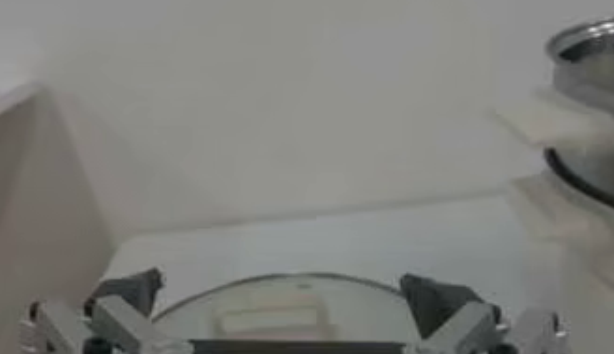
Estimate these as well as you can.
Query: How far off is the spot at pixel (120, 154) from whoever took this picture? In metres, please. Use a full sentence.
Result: The distance from the camera to the spot at pixel (120, 154) is 0.720 m.
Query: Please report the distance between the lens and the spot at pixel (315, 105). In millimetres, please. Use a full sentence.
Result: The distance between the lens and the spot at pixel (315, 105) is 697 mm.
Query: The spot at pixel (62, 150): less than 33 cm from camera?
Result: no
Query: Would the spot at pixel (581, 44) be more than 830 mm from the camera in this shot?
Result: no
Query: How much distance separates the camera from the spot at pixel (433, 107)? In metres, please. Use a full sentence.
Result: Relative to the camera, the spot at pixel (433, 107) sits at a depth of 0.695 m.
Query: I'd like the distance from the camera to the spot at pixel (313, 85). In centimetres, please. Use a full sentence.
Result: The spot at pixel (313, 85) appears at a camera distance of 69.0 cm.
